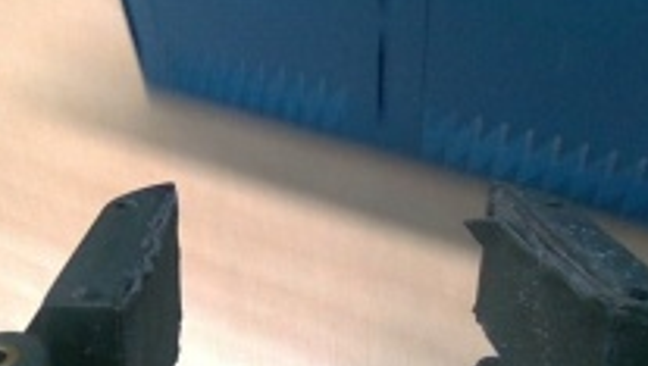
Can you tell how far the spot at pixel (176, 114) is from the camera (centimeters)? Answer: Estimated at 21.7 cm.
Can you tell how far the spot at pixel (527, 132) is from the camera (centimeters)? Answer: Estimated at 17.0 cm.
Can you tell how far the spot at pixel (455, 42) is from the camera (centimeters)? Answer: Estimated at 16.2 cm.
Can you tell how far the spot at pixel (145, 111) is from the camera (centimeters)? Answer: Estimated at 21.9 cm.
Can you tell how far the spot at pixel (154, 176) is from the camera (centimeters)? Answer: Estimated at 19.8 cm.
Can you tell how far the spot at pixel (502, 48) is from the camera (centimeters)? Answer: Estimated at 15.7 cm.
